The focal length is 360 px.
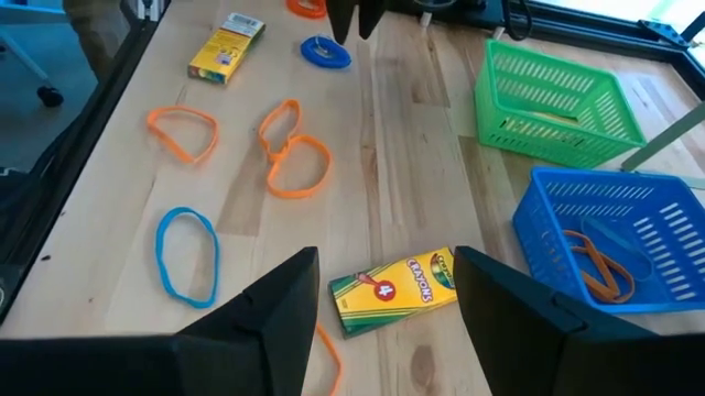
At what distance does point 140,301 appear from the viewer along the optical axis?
221 millimetres

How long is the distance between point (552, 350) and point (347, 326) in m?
0.181

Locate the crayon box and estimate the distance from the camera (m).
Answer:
[394, 289], 0.247 m

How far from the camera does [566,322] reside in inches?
2.40

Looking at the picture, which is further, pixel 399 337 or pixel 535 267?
pixel 535 267

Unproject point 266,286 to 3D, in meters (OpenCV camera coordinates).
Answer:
(-0.020, 0.019, 0.076)

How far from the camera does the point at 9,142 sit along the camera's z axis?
45.47 inches

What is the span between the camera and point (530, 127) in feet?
1.111

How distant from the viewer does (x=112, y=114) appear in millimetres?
297

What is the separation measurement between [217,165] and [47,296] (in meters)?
0.136

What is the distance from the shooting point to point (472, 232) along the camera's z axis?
30.3 centimetres

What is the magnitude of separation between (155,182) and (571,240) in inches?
13.70

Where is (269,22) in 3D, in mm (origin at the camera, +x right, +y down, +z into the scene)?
(-105, -204, 413)

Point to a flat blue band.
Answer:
(187, 255)

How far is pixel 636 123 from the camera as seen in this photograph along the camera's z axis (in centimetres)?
34.3

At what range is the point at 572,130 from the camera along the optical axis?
1.088ft

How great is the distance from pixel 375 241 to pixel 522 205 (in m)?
0.127

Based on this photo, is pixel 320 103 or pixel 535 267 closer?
pixel 535 267

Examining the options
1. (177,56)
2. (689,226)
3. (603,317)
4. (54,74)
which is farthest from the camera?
(54,74)
